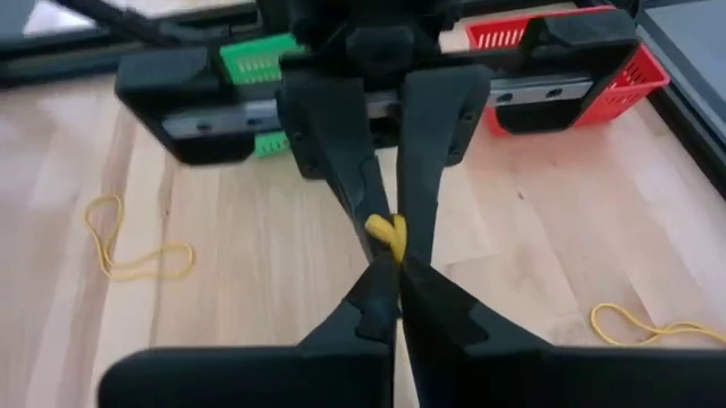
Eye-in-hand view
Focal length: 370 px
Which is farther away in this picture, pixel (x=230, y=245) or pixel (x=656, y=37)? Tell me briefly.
Out of pixel (x=230, y=245) and pixel (x=656, y=37), the one further from the camera is pixel (x=656, y=37).
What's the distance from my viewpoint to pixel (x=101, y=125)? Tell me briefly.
In camera coordinates, pixel (x=101, y=125) has a depth of 0.40 m.
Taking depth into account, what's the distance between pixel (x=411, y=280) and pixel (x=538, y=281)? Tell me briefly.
From pixel (x=411, y=280) to pixel (x=538, y=281) it is 0.24 m.
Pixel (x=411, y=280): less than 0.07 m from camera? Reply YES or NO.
NO.
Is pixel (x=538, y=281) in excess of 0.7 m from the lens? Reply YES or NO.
NO.
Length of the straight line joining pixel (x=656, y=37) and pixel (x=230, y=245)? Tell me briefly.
The segment joining pixel (x=656, y=37) and pixel (x=230, y=245) has a length of 2.10 m.
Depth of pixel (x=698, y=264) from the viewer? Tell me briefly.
The estimated depth of pixel (x=698, y=264) from the camera is 0.29 m.
